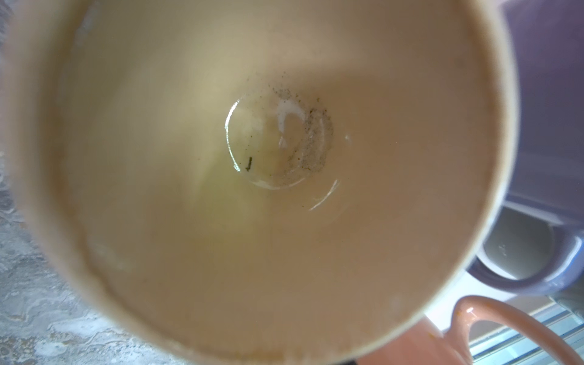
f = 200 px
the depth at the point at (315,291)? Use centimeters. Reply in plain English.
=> The point at (315,291) sits 6.7 cm from the camera.
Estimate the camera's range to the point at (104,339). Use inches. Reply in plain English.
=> Measured from the camera, the point at (104,339) is 5.5 in away.
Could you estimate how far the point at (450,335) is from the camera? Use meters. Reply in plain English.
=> From the lens, the point at (450,335) is about 0.111 m away.
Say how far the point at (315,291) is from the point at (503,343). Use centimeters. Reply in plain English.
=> In the real scene, the point at (315,291) and the point at (503,343) are separated by 26.5 cm, point to point.
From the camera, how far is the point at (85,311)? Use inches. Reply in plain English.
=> Relative to the camera, the point at (85,311) sits at a depth of 5.2 in.
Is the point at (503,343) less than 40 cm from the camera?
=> yes
